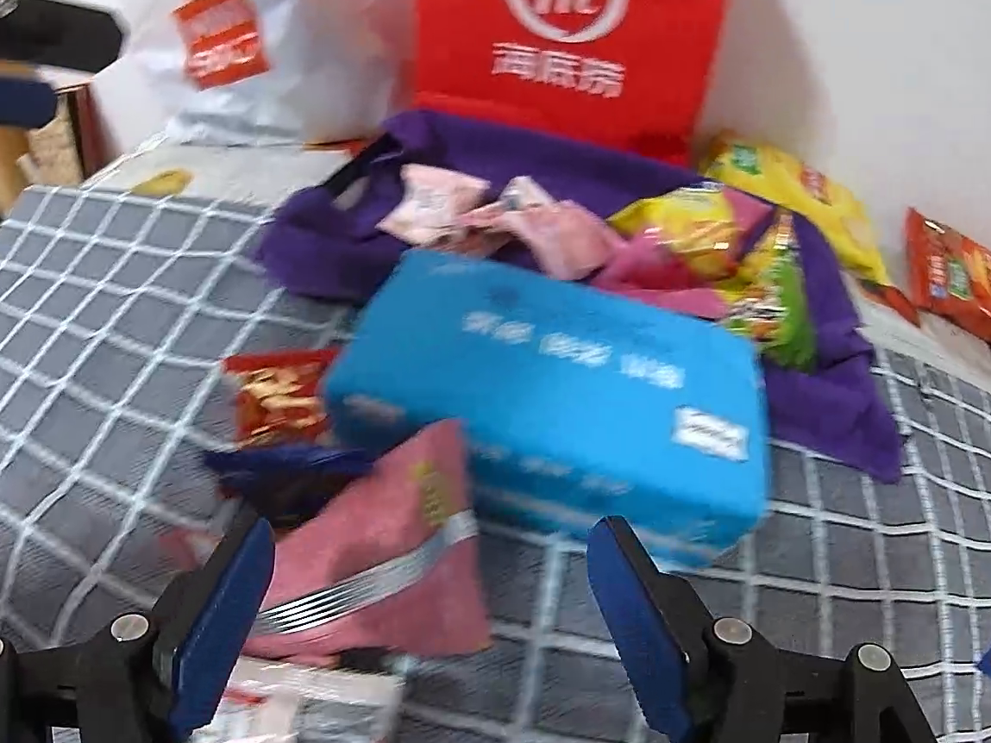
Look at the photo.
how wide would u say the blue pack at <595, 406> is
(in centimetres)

Roughly 9.3 centimetres.

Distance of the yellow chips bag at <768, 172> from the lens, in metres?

0.342 metres.

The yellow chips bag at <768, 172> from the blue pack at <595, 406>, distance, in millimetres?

About 332 millimetres, straight-line.

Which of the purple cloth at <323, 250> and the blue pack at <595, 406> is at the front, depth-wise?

The blue pack is nearer.

